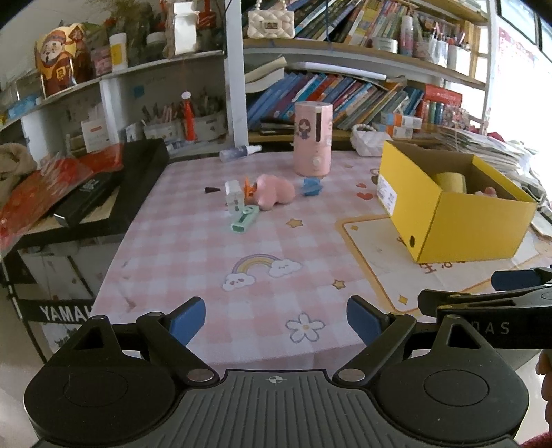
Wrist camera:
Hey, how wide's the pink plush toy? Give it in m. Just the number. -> 0.071
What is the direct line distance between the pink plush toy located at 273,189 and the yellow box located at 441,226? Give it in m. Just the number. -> 0.282
